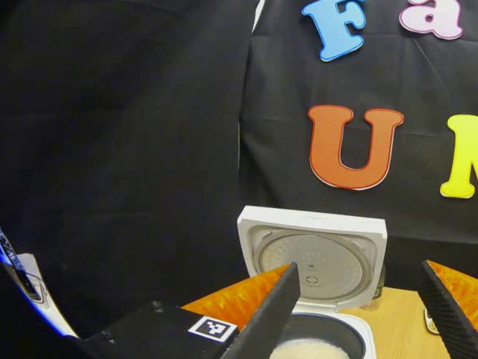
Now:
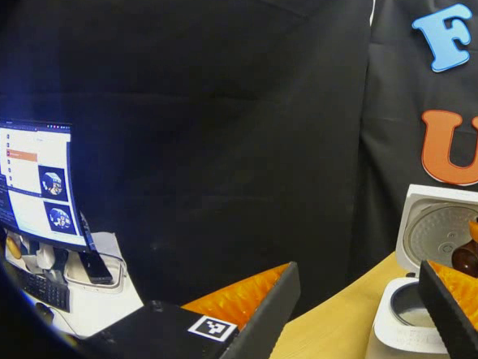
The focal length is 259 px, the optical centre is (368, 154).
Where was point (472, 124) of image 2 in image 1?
[365, 119]
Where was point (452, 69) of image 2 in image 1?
[343, 57]
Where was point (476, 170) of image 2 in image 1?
[372, 171]
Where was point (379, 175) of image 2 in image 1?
[266, 182]
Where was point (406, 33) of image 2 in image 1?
[296, 21]
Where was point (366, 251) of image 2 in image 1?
hidden
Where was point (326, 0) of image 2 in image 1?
out of view
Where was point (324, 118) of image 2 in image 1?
[197, 122]
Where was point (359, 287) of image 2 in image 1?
hidden
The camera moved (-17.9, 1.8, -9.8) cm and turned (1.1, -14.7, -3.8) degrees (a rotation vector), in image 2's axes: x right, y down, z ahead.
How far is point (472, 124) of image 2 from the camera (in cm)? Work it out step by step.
Same point in image 1: (365, 119)
Lens distortion: too large to triangulate
Depth: about 90.4 cm
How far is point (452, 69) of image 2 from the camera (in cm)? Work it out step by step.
Same point in image 1: (343, 57)
Lens distortion: too large to triangulate
Depth: about 93.5 cm
